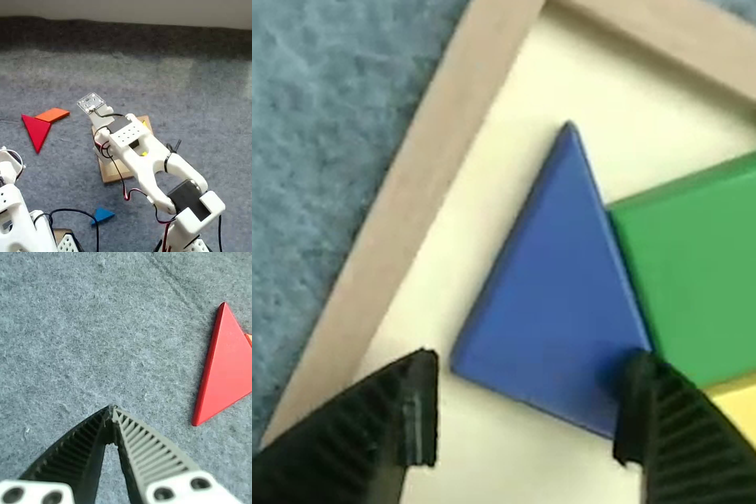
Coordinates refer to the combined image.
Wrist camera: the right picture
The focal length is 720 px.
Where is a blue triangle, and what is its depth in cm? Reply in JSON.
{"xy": [553, 296], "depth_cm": 12.1}
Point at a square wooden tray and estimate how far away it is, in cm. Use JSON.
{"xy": [420, 183], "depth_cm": 11.6}
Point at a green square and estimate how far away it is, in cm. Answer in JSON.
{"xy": [739, 261], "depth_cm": 11.6}
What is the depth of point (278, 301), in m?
0.131
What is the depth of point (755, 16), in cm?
11.6
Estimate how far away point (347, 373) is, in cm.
12.5
